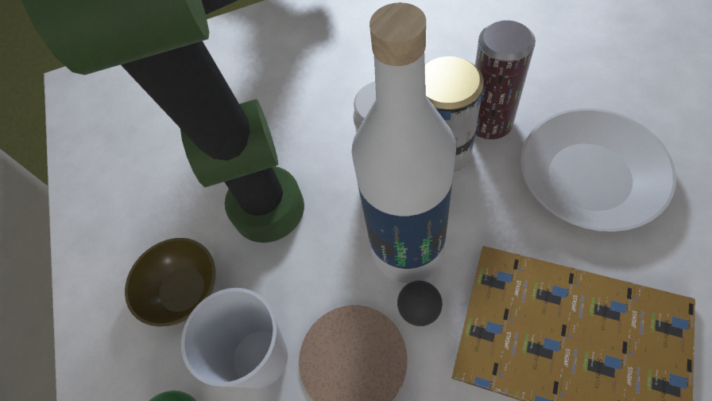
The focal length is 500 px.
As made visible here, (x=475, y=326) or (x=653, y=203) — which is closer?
(x=475, y=326)

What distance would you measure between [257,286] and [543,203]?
30.8 cm

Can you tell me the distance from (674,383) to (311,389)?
316 millimetres

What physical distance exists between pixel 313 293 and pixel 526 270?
0.702 feet

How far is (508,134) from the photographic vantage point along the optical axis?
57.9 centimetres

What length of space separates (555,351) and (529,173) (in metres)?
0.184

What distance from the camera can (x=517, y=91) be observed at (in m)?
0.510

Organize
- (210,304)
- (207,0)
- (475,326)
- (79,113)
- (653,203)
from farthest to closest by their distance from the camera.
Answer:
(79,113) → (653,203) → (475,326) → (210,304) → (207,0)

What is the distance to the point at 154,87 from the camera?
0.299 meters

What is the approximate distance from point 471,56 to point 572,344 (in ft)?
1.231

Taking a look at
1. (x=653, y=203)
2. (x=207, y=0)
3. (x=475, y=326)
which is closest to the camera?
(x=207, y=0)

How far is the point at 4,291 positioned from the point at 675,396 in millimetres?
818

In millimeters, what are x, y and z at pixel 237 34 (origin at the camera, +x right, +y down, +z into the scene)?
(-171, -238, 712)

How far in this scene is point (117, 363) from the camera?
0.498 metres

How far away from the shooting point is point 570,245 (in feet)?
1.660

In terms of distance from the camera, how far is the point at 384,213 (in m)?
0.380

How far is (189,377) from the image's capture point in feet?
1.586

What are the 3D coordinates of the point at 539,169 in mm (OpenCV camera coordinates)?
(200, -34, 541)

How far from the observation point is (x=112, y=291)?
537mm

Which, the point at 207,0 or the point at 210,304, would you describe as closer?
the point at 207,0

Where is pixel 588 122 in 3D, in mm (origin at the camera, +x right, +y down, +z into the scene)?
(261, -88, 555)

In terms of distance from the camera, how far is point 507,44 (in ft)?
1.536

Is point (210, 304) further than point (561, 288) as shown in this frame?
No
